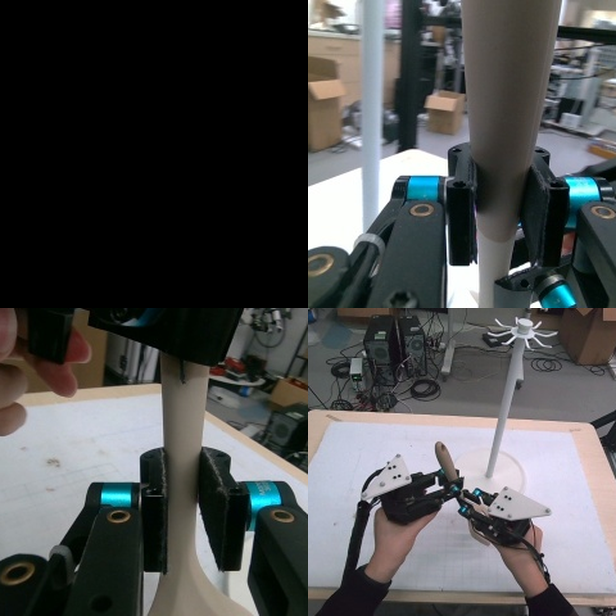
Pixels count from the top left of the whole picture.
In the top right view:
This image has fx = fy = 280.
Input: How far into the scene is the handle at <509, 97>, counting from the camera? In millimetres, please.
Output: 72 mm
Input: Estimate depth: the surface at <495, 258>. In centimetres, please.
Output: 11.5 cm
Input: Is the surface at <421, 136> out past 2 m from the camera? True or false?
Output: True
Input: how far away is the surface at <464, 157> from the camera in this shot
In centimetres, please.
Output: 9.1 cm
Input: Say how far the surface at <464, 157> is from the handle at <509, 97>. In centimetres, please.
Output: 2.7 cm
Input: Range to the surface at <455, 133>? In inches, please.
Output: 111.8 in
